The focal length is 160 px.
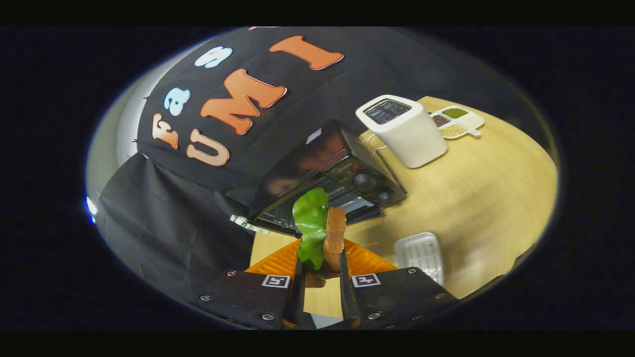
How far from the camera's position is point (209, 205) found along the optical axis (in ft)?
3.55

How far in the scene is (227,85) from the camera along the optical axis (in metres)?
0.44

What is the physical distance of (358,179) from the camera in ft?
0.81

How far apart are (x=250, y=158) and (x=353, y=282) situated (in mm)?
836

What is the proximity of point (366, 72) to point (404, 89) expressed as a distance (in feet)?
0.53

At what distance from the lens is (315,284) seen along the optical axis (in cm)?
10.3

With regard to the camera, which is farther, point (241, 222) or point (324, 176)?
point (241, 222)

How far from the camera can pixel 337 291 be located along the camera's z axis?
0.30 meters

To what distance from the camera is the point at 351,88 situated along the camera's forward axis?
47.6 centimetres

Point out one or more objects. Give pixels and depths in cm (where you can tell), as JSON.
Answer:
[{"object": "table", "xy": [486, 198]}, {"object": "white toaster", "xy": [404, 131], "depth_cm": 25.8}, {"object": "orange tray", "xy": [367, 258], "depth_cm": 10.0}, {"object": "sandwich", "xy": [325, 238]}, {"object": "toaster oven", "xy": [330, 173], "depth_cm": 24.6}]

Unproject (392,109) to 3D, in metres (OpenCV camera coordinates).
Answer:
(0.150, -0.184, 0.289)

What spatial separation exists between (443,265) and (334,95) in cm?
63.3

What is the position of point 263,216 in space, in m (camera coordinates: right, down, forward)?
(-0.169, 0.105, 0.439)

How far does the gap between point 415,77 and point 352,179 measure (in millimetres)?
570

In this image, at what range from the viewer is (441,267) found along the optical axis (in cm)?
16.4

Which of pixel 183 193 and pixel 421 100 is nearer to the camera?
pixel 421 100

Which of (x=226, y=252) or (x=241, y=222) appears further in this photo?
(x=226, y=252)

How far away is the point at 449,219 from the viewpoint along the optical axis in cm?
21.3
